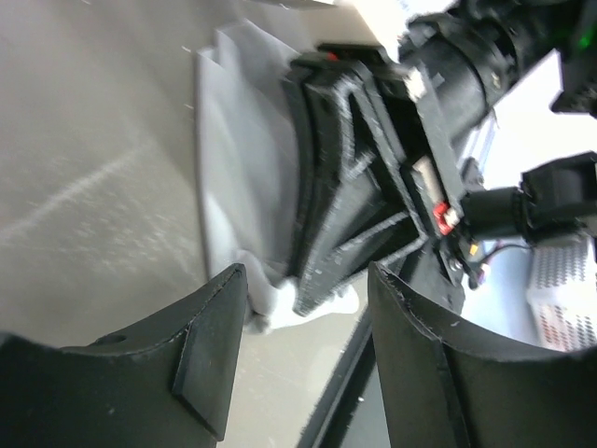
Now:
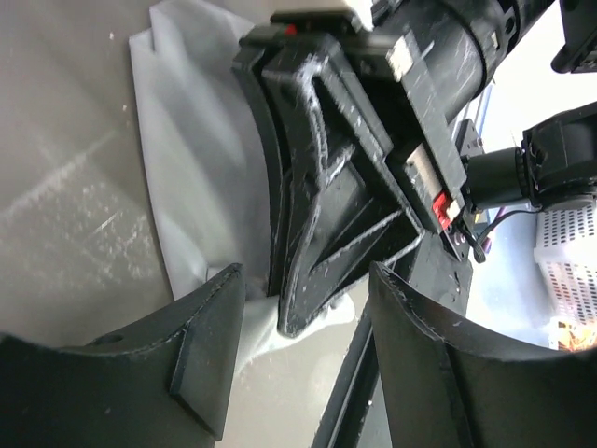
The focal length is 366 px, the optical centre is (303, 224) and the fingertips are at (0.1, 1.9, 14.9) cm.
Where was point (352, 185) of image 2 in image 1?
[368, 187]
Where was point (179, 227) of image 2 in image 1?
[221, 211]
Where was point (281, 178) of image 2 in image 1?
[309, 175]
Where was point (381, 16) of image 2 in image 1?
[406, 53]
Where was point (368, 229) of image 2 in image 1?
[378, 224]
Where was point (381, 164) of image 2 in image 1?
[394, 170]
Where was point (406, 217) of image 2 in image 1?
[411, 220]
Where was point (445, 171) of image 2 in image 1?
[446, 182]
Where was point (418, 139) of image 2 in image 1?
[426, 153]
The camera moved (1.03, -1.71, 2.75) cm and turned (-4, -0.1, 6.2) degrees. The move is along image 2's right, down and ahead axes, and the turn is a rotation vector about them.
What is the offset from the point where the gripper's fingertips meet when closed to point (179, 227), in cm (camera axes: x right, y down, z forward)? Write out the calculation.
Same point in image 1: (221, 211)
Lens distortion: small
With the camera's turn undone = (221, 211) rotated by (4, 0.1, -6.2) degrees = (219, 194)
Shift in x = 219 - 179 = 40 px
Pixels from centre = 219 - 303 = -84 px
Depth = (focal length * move right - pixels from centre * move ahead) / shift = (366 * 1.03 - (-84) * 2.75) / 40 = (376.98 - (-231)) / 40 = 607.98 / 40 = 15.2 cm
Right of the camera = (x - centre x) * depth / focal length = (179 - 303) * 15.2 / 366 = -5.1 cm
Down from the camera = (y - centre y) * depth / focal length = (227 - 224) * 15.2 / 366 = 0.1 cm
Offset = (right, down, depth) - fingertips = (-5.1, 0.1, 15.2) - (0.1, 1.9, 14.9) = (-5.2, -1.8, 0.3) cm
Between the fingers? no
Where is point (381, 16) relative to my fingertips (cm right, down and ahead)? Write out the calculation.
Same point in image 1: (406, 53)
Lens distortion: small
With the camera's turn undone = (406, 53) rotated by (4, 0.1, -6.2) degrees = (389, 10)
Shift in x = 389 - 381 = 8 px, too small to triangulate
Estimated depth: about 14.0 cm
Right of the camera = (x - centre x) * depth / focal length = (381 - 303) * 14.0 / 366 = 3.0 cm
Down from the camera = (y - centre y) * depth / focal length = (16 - 224) * 14.0 / 366 = -8.0 cm
Offset = (right, down, depth) - fingertips = (3.0, -8.0, 14.0) - (0.1, 1.9, 14.9) = (2.9, -9.9, -0.9) cm
Between the fingers? no
